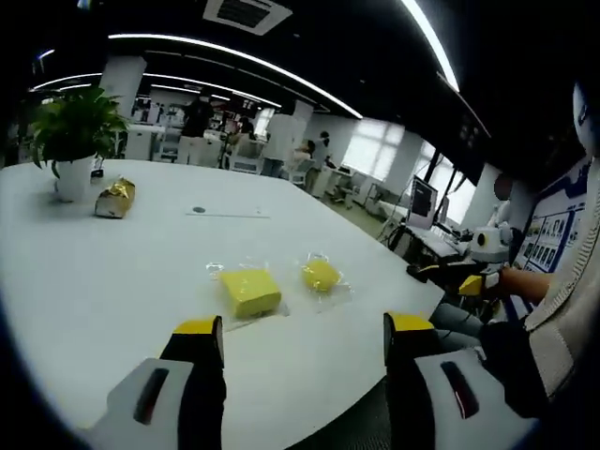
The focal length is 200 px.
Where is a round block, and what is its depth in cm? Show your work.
Position in the image: (321, 274)
Edges: (307, 287), (330, 264)
Size in the image = sqrt((330 - 307)^2 + (287 - 264)^2) = 33 px
True size: about 7.3 cm
Distance from the camera = focal length * true size / size in the image = 200 * 7.3 / 33 = 44.2 cm
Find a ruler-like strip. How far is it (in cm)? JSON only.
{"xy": [227, 212], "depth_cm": 59.9}
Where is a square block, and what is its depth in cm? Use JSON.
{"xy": [248, 292], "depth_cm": 28.8}
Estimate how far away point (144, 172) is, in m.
0.638
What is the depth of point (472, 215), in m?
3.284
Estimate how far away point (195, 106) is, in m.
2.079
